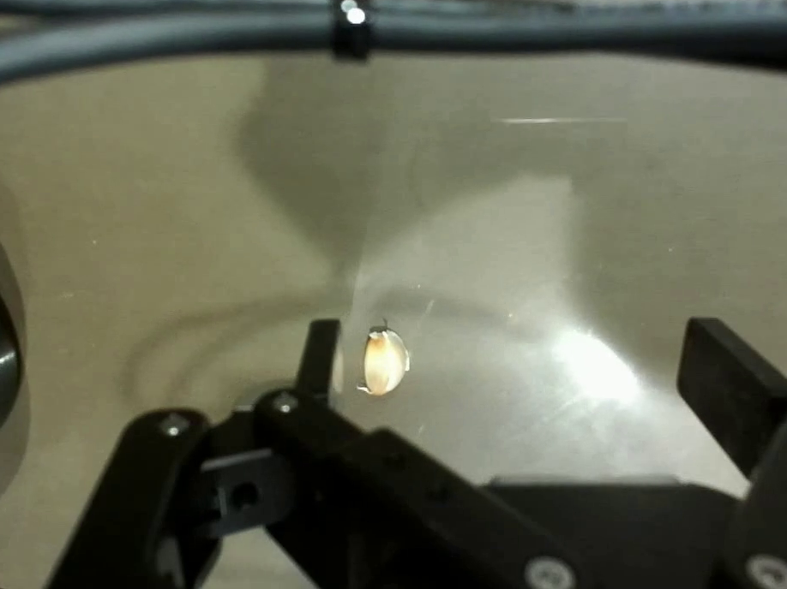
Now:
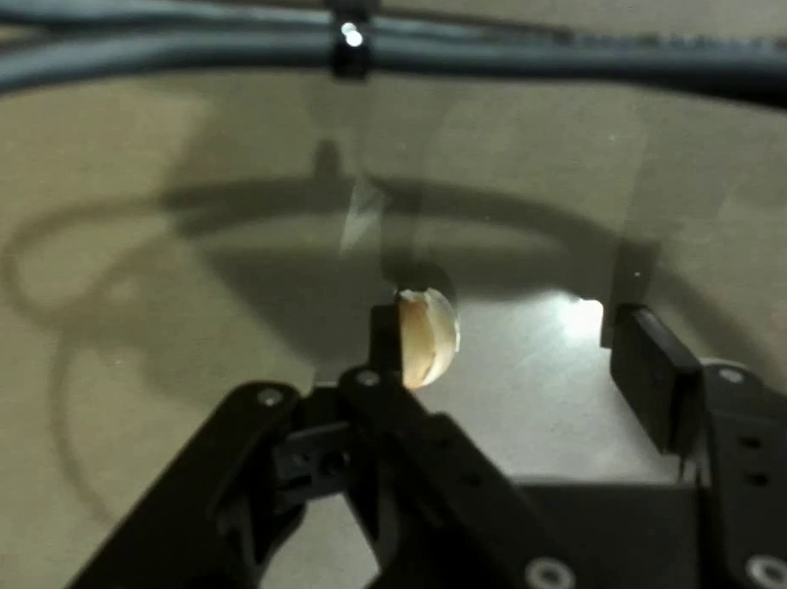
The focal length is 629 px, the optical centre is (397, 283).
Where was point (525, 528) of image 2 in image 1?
on the gripper
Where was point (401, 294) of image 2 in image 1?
[370, 334]
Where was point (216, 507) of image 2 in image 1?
on the gripper
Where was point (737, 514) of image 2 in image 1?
on the gripper
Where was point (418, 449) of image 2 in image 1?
on the gripper
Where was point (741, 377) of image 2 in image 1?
on the gripper
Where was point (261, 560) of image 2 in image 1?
on the gripper
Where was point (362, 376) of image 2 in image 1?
on the gripper
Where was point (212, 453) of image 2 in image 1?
on the gripper
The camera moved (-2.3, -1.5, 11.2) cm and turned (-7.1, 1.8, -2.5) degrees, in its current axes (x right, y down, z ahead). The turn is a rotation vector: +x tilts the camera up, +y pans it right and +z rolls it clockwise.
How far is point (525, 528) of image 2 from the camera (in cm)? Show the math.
In image 1: it moves with the camera, so can't triangulate
Estimated depth: about 7.6 cm
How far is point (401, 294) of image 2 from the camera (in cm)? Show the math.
In image 1: (370, 334)
Lens distortion: small
Without the rotation = (370, 334) rotated by (7.1, -1.8, 2.5) degrees = (350, 254)
Shift in x = 350 - 401 = -51 px
Pixels from centre = 350 - 397 = -47 px
Depth = (focal length * move right - pixels from centre * move ahead) / shift = (629 * (-2.3) - (-47) * 11.2) / (-51) = (-1446.7 - (-526.4)) / (-51) = -920.3 / (-51) = 18.0 cm
